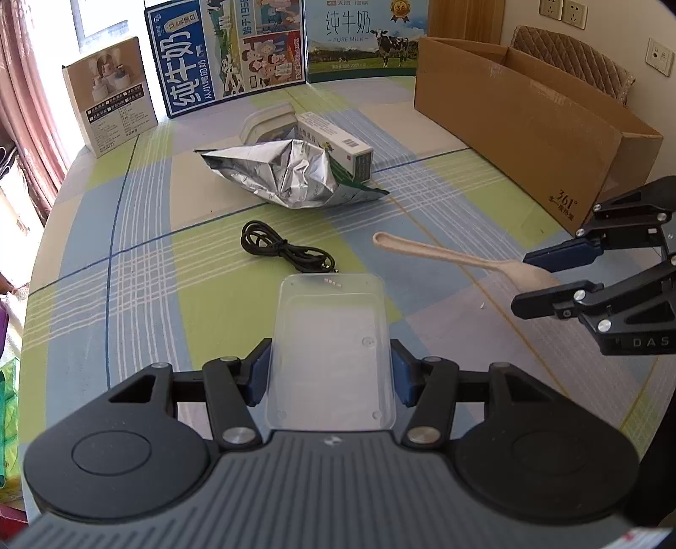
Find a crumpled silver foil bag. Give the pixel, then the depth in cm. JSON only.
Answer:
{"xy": [292, 173], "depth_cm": 28.4}

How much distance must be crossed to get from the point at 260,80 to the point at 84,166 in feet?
1.177

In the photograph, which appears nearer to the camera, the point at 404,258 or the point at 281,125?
the point at 404,258

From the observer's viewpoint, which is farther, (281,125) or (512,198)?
(281,125)

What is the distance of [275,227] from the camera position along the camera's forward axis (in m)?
0.281

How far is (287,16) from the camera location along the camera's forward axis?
43.2 cm

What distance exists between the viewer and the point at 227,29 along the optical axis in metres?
0.406

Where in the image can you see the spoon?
(456, 258)

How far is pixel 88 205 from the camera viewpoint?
1.054 feet

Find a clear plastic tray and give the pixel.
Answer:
(332,338)

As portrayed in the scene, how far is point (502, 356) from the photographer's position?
18.9 cm

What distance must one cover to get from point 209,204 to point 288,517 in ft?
1.026

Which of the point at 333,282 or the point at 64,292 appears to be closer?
the point at 333,282

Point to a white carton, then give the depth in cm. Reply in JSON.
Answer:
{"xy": [338, 144], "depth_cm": 30.3}

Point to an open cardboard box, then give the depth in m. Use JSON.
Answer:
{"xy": [528, 123], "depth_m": 0.266}

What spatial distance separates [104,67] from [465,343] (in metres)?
0.599

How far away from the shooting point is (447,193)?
313 millimetres

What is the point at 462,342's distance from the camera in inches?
7.83

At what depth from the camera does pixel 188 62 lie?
0.418 meters

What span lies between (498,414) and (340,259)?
0.653 feet

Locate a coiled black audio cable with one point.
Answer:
(283,249)

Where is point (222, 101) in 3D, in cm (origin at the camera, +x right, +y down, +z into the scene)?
(-20.6, -31.2, 50.7)

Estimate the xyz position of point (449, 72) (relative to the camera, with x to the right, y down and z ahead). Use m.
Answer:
(0.159, -0.267, 0.347)
